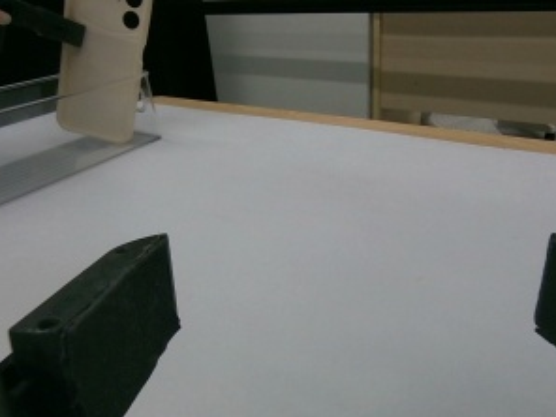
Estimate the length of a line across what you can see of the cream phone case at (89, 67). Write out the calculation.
Real size ≈ 8.2 cm
Opposite edges: (62, 65), (140, 72)
Apparent size = √((140 − 62)² + (72 − 65)²) = 78 px
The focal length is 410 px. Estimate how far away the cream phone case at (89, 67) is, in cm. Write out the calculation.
Distance from the camera = focal length × real size / apparent size = 410 × 8.2 / 78 = 43.1 cm
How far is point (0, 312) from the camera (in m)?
0.23
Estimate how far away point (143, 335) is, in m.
0.08
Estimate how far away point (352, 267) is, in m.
0.25
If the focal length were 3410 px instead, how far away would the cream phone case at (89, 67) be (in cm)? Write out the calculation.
Distance from the camera = focal length × real size / apparent size = 3410 × 8.2 / 78 = 358.5 cm
